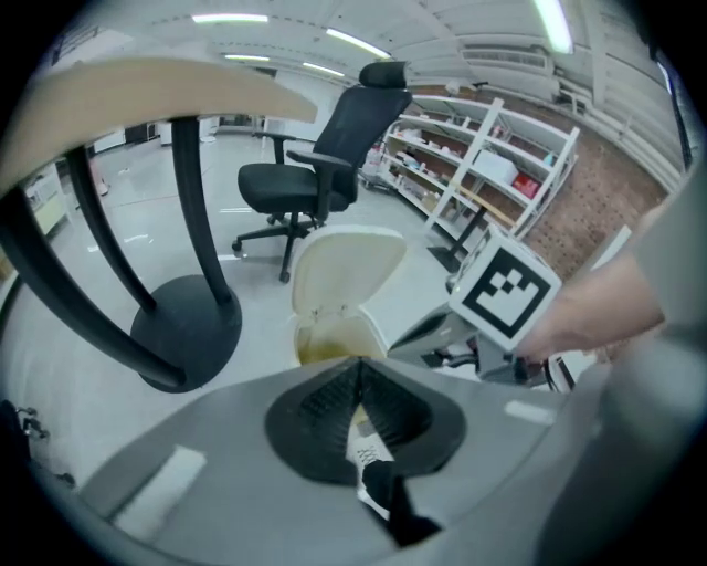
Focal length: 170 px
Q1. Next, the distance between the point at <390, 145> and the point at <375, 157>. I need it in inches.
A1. Roughly 38.3 in.

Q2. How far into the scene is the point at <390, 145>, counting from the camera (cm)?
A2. Roughly 291.4 cm.

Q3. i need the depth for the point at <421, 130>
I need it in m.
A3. Roughly 2.303 m.

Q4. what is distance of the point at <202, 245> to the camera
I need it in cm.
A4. Roughly 44.1 cm.

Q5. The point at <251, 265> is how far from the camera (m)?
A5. Roughly 0.785 m.

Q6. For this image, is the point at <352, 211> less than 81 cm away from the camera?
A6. No.

